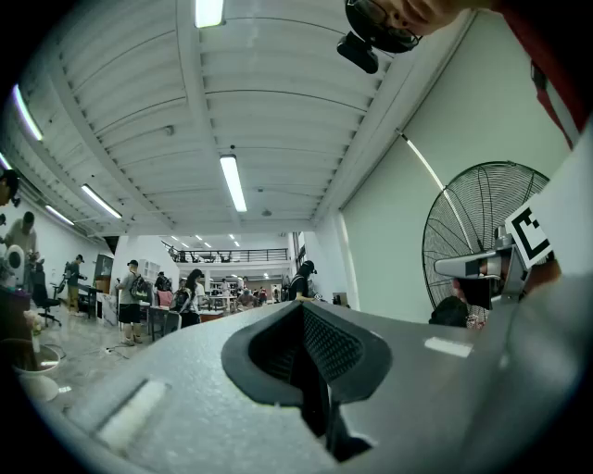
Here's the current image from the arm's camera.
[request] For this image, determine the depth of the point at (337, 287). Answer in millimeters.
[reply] 2555
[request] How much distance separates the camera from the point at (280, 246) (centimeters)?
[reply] 564.0
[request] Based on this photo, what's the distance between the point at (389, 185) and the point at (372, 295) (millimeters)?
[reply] 1589
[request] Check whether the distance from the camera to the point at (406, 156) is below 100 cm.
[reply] no
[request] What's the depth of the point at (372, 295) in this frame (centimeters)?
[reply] 185.8
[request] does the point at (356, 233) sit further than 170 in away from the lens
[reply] no
